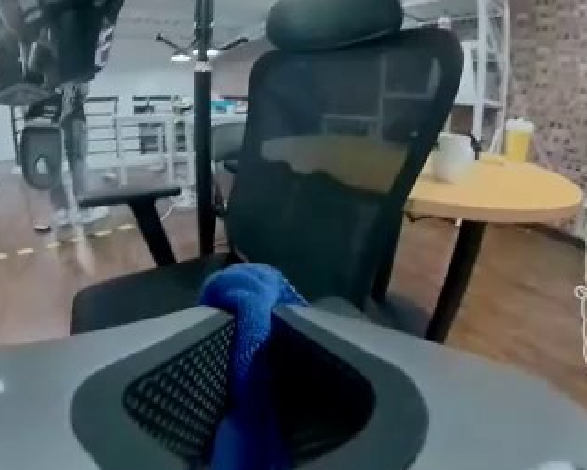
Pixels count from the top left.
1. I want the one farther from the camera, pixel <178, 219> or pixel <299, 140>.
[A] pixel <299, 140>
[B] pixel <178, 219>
[B] pixel <178, 219>
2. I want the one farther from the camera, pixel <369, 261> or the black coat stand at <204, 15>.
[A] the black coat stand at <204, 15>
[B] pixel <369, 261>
[A] the black coat stand at <204, 15>
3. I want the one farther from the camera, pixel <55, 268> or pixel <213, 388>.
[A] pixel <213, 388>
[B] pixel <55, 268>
[B] pixel <55, 268>
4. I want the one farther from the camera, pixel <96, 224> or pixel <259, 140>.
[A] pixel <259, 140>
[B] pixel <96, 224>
[B] pixel <96, 224>
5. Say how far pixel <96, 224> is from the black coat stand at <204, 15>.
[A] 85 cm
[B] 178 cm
[B] 178 cm
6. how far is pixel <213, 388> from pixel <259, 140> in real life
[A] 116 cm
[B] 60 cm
[B] 60 cm
